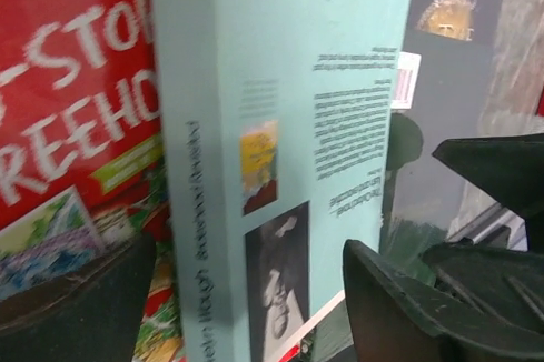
(1) Suppose the teal book located at (276, 92) is pushed on its left side, camera view. Does it slide toward the red-and-white book located at (20, 114)?
Solution: no
(2) Suppose a light puff of air blows the red-and-white book located at (20, 114) slightly toward the camera's right. Do the red-and-white book located at (20, 114) and the teal book located at (276, 92) end up closer together or further apart?
Solution: closer together
